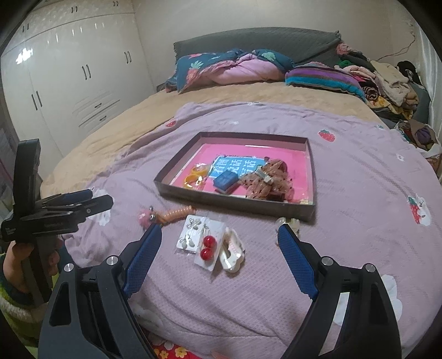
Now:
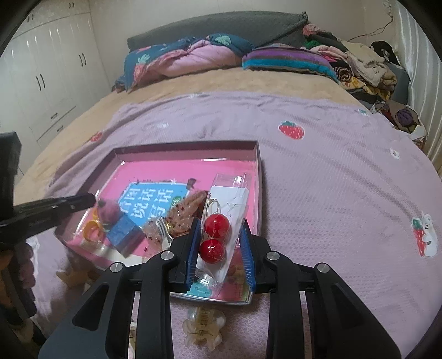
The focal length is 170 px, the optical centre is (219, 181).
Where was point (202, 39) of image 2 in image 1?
[249, 53]
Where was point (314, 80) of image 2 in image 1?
[344, 98]
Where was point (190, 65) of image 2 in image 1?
[239, 76]
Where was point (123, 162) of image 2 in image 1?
[205, 143]
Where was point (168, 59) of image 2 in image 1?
[219, 67]
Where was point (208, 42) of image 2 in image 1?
[255, 56]
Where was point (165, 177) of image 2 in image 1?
[246, 154]
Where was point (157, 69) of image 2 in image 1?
[209, 76]
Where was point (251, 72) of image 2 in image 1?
[293, 88]
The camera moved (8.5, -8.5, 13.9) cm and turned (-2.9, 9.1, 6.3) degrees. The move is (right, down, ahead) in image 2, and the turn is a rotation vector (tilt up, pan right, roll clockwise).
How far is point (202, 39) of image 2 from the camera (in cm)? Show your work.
Same point in image 1: (249, 53)
Lens distortion: too large to triangulate
Estimated depth ≈ 94.9 cm
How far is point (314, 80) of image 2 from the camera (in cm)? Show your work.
Same point in image 1: (344, 98)
Lens distortion: too large to triangulate
Estimated depth ≈ 67.8 cm
